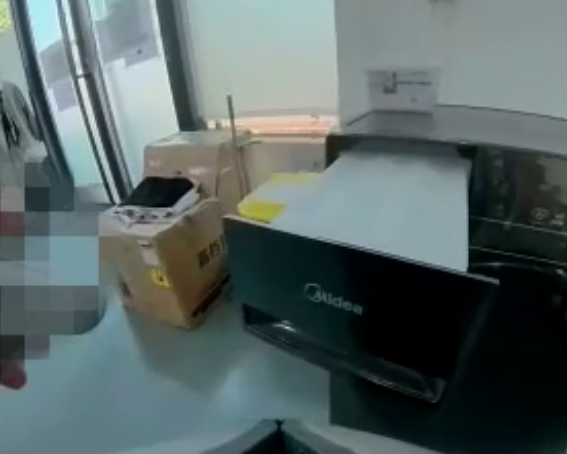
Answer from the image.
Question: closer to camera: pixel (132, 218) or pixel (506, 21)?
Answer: pixel (506, 21)

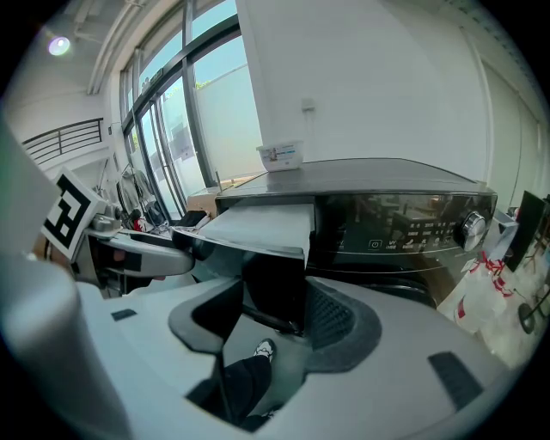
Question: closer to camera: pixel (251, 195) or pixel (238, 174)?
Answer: pixel (251, 195)

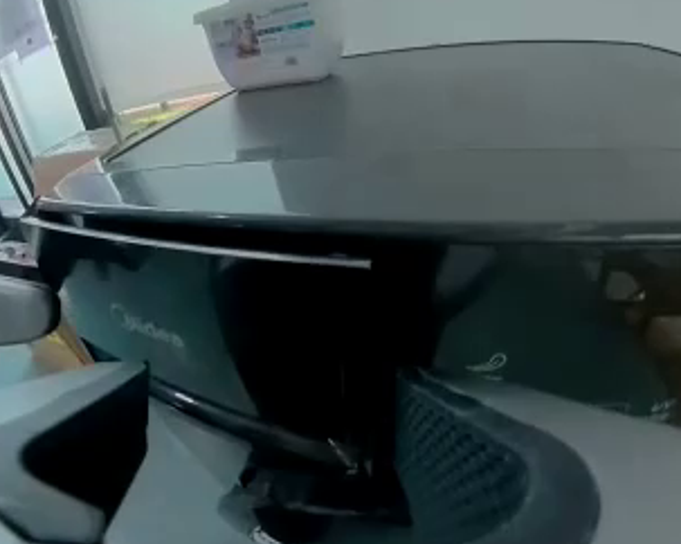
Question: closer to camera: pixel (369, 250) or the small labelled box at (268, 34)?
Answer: pixel (369, 250)

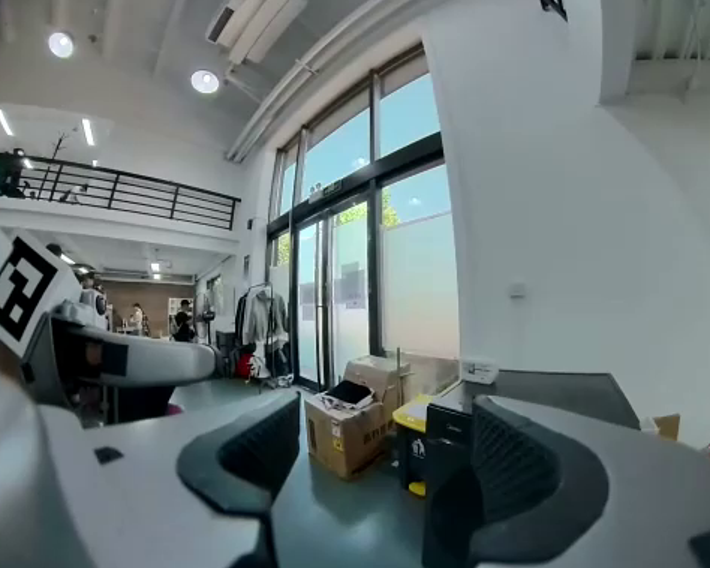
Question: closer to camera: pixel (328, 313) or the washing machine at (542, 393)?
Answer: the washing machine at (542, 393)

